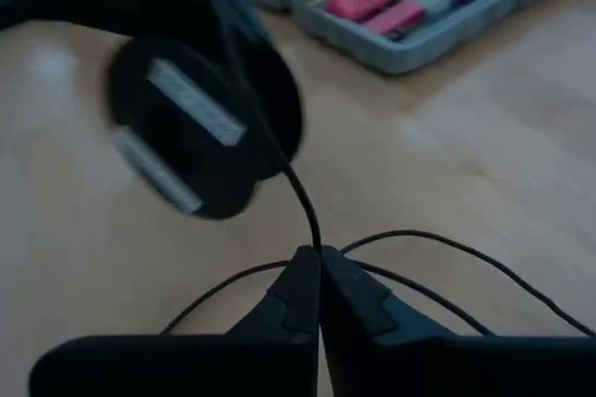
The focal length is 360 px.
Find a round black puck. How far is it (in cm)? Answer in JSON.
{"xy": [204, 122], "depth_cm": 11.0}
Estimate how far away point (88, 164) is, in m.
0.218
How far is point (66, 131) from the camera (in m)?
0.241
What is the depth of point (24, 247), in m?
0.187
